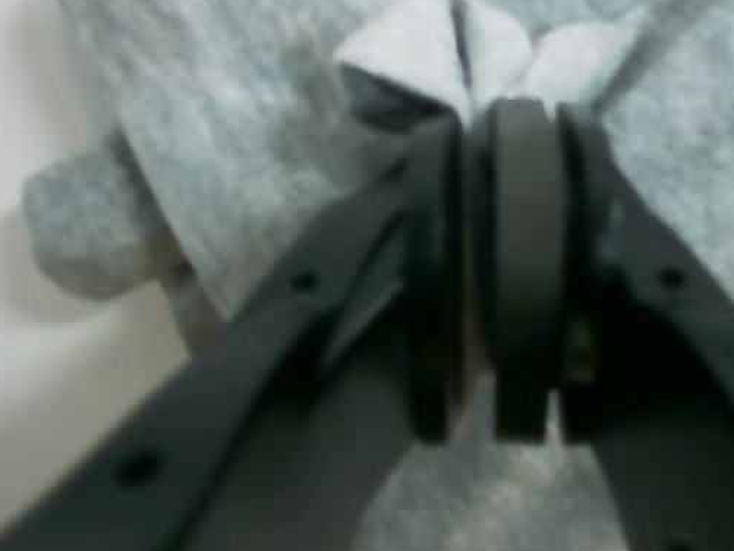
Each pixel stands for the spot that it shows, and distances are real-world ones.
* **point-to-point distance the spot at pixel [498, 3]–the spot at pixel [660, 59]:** 3.3 cm
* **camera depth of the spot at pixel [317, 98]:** 15.3 cm
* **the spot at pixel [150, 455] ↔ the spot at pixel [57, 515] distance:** 0.8 cm
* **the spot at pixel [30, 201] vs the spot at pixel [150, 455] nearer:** The spot at pixel [150, 455]
